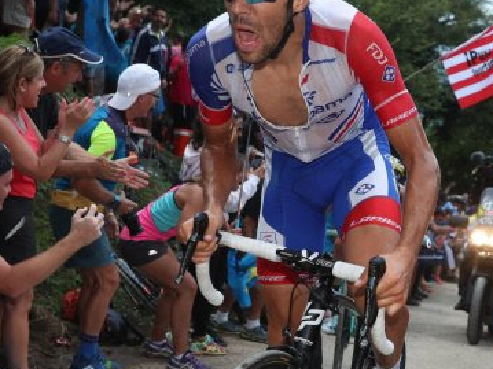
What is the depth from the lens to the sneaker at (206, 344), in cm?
901.2
